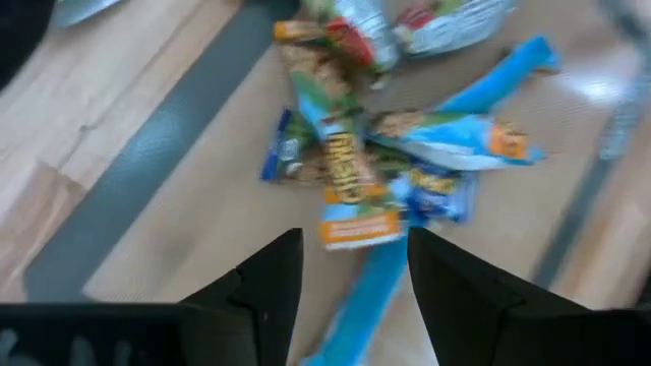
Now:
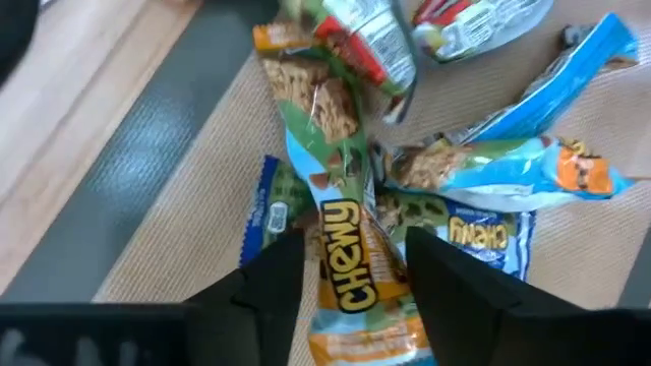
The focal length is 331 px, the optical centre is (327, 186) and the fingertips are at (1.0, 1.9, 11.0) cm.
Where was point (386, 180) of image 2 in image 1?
[368, 133]
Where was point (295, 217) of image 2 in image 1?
[303, 149]
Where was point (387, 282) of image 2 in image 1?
[370, 185]
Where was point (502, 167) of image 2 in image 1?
[451, 131]
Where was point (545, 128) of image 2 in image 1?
[486, 111]
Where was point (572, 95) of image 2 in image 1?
[504, 89]
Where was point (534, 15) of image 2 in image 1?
[483, 30]
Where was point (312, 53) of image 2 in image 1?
[320, 41]
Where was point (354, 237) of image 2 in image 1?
[350, 155]
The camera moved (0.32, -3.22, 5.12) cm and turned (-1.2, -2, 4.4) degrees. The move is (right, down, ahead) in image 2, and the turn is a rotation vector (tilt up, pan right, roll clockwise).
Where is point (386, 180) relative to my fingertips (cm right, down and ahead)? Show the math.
Same point in image 1: (368, 133)
Lens distortion: small
Without the rotation = (368, 133) rotated by (1.2, 2, -4.4) degrees = (375, 122)
Disparity in y = 122 − 180 = -58 px
Pixels from centre = 122 − 186 = -64 px
Depth = (focal length × move down − pixels from centre × move ahead) / disparity = (331 × (-3.22) − (-64) × 5.12) / (-58) = (-1065.82 − (-327.68)) / (-58) = -738.14 / (-58) = 12.7 cm
Right of the camera = (x − centre x) × depth / focal length = (386 − 327) × 12.7 / 331 = 2.3 cm
Down from the camera = (y − centre y) × depth / focal length = (180 − 186) × 12.7 / 331 = -0.2 cm
Offset = (right, down, depth) − fingertips = (2.3, -0.2, 12.7) − (1.0, 1.9, 11.0) = (1.3, -2.1, 1.7) cm
Between the fingers? no
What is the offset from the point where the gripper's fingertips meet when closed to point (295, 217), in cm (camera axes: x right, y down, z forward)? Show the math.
Same point in image 1: (303, 149)
Lens distortion: small
Without the rotation = (303, 149) rotated by (1.2, 2, -4.4) degrees = (312, 144)
Disparity in y = 144 − 217 = -73 px
Pixels from centre = 144 − 186 = -42 px
Depth = (focal length × move down − pixels from centre × move ahead) / disparity = (331 × (-3.22) − (-42) × 5.12) / (-73) = (-1065.82 − (-215.04)) / (-73) = -850.78 / (-73) = 11.7 cm
Right of the camera = (x − centre x) × depth / focal length = (295 − 327) × 11.7 / 331 = -1.1 cm
Down from the camera = (y − centre y) × depth / focal length = (217 − 186) × 11.7 / 331 = 1.1 cm
Offset = (right, down, depth) − fingertips = (-1.1, 1.1, 11.7) − (1.0, 1.9, 11.0) = (-2.1, -0.8, 0.7) cm
Between the fingers? maybe
